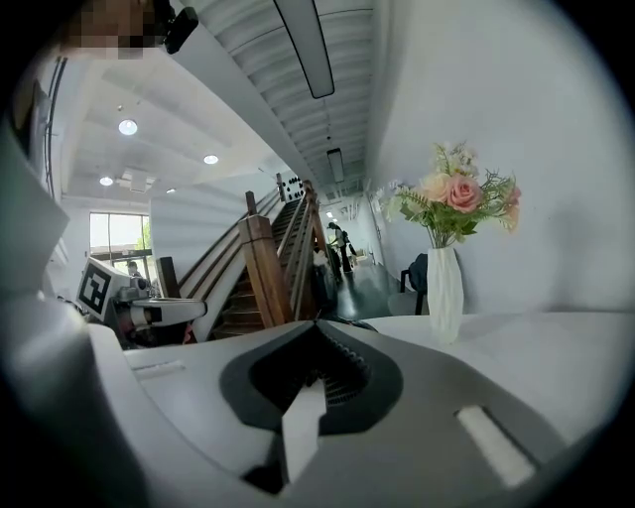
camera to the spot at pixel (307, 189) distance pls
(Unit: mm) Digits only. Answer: 2728
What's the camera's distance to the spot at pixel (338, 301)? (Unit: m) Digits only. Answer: 2.559
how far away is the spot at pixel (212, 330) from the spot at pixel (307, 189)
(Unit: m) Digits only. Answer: 2.738
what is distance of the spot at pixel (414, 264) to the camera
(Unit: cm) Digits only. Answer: 114.7
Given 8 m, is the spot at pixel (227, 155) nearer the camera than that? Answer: Yes
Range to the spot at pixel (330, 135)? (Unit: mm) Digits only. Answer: 1898
